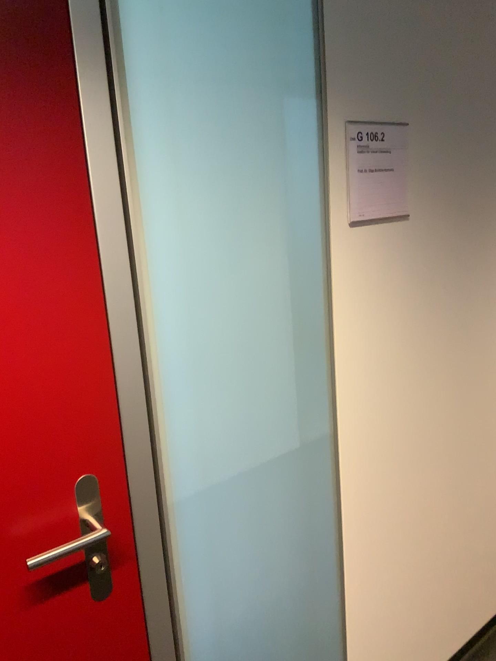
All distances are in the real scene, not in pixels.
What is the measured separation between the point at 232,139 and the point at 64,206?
1.16ft

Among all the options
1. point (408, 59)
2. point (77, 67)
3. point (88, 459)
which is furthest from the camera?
point (408, 59)

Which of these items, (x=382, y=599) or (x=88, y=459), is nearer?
(x=88, y=459)

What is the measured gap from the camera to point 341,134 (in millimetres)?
1183

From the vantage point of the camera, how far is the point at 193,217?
0.99 meters

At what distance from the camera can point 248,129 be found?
1.04 meters

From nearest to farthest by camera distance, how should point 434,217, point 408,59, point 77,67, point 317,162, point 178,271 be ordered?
point 77,67 < point 178,271 < point 317,162 < point 408,59 < point 434,217

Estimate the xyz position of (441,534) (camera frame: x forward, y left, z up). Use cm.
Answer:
(166, -59, -64)

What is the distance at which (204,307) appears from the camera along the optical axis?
1032 millimetres

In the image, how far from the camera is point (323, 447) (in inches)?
50.5

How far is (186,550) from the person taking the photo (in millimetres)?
1071

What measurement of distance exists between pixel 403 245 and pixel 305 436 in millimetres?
528

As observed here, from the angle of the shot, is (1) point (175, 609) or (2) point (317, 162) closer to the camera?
(1) point (175, 609)

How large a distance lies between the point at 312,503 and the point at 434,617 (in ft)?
2.49

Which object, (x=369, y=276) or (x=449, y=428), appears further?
(x=449, y=428)

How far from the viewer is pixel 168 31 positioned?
2.99 feet

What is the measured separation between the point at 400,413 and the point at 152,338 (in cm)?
78

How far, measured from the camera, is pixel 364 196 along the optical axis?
49.4 inches

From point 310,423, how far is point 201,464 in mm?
295

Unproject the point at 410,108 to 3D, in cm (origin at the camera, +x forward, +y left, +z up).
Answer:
(132, -39, 51)

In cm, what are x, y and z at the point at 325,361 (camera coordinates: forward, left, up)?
(125, -18, -9)

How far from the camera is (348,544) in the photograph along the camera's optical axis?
1.38m

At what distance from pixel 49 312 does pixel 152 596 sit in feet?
1.87
